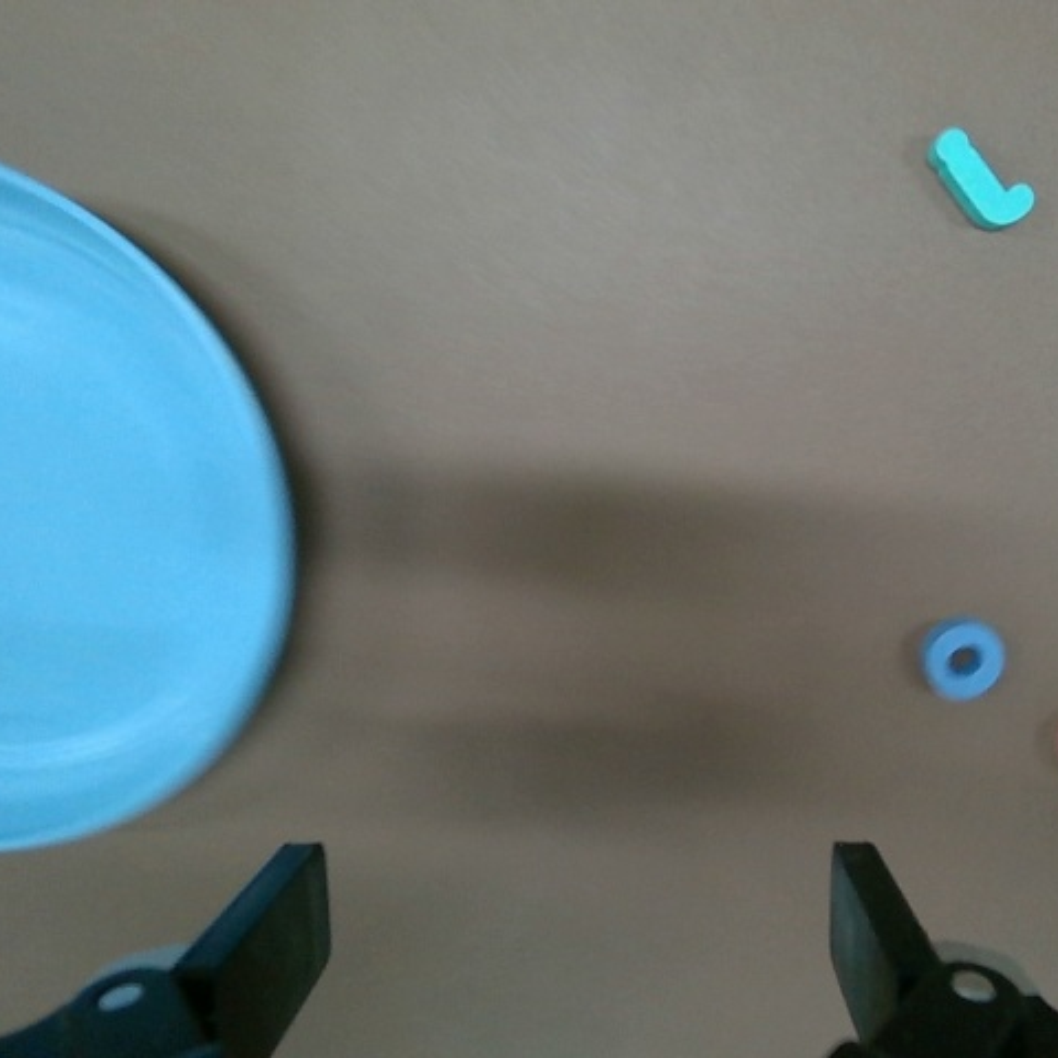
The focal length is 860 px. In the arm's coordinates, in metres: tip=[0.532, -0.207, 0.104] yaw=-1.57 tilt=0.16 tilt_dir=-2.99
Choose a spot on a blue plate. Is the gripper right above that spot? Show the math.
Blue plate: at (111, 549)
Going straight down, the gripper lands at: (593, 647)
Gap right in the image ≈ -0.144 m
Gap up in the image ≈ 0.037 m
Image right, in the arm's axes = (cos(yaw), sin(yaw)) = (cos(-1.57), sin(-1.57)) = (0.001, -1.000)
Image up, in the arm's axes = (-sin(yaw), cos(yaw)) = (1.000, 0.001)
Move = gap right × image right + gap up × image up = -0.144 × (0.001, -1.000) + 0.037 × (1.000, 0.001) = (0.037, 0.144) m
New position = tip + move = (0.532, -0.207) + (0.037, 0.144) = (0.569, -0.063) m
Length of the move = √(0.037² + 0.144²) = 0.149 m
Lined up (within 0.02 m)? 0.149 ≥ 0.02, so no
